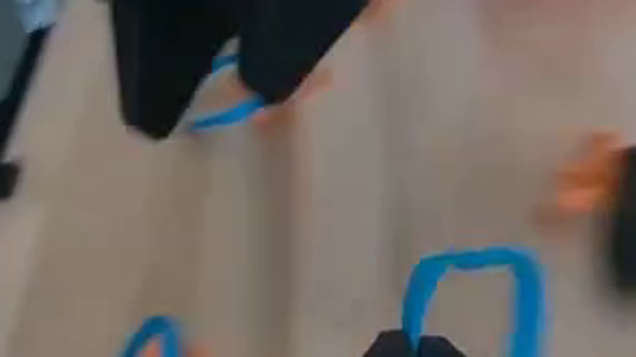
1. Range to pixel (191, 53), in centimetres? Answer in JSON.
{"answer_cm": 18.6}
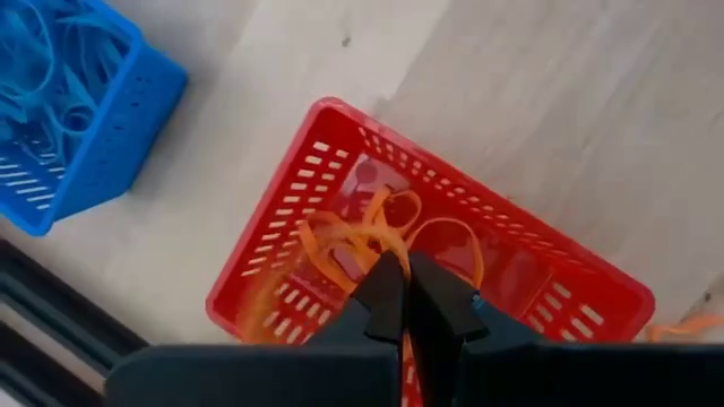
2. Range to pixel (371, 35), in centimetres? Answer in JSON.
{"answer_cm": 19.7}
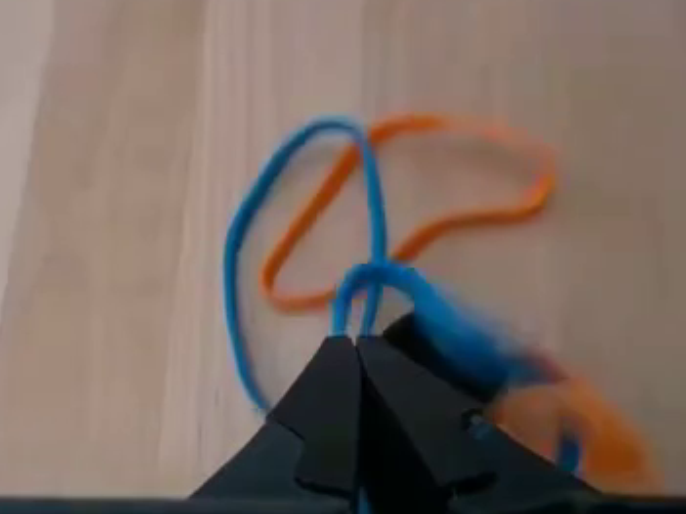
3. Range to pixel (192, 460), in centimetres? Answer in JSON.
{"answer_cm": 14.5}
